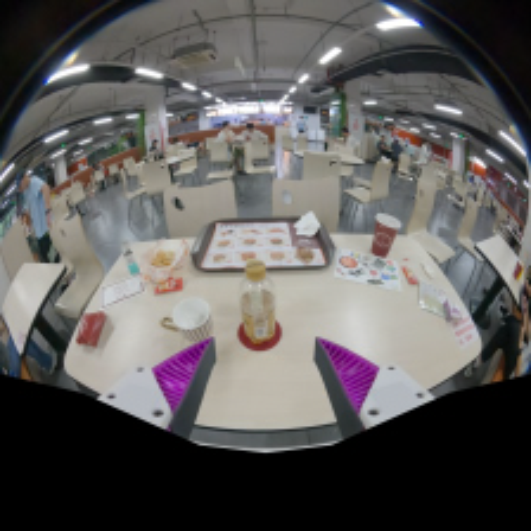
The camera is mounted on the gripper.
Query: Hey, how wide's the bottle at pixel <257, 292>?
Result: 5.0 centimeters.
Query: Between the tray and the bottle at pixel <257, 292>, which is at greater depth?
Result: The tray.
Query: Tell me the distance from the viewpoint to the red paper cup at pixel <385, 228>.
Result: 53.5 centimeters.
